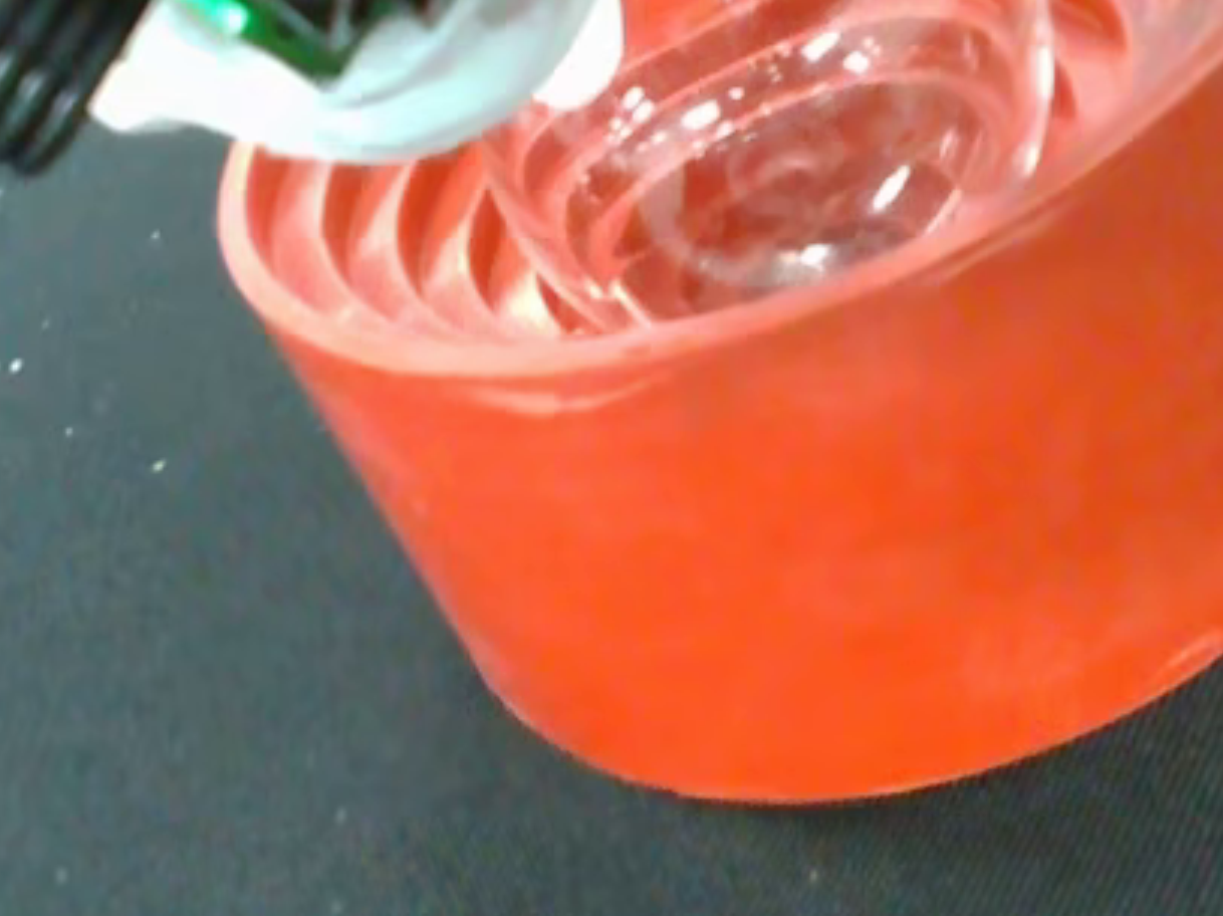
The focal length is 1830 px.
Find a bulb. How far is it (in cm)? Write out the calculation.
Pixel: (832, 79)
Edges: (582, 87), (1052, 87)
Apparent span = 1052 - 582 = 470 px
Physical span ≈ 3.8 cm
Depth = focal length × physical span / apparent span = 1830 × 3.8 / 470 = 14.8 cm
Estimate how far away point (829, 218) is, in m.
0.157
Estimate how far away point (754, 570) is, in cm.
13.3
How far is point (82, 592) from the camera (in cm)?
21.4
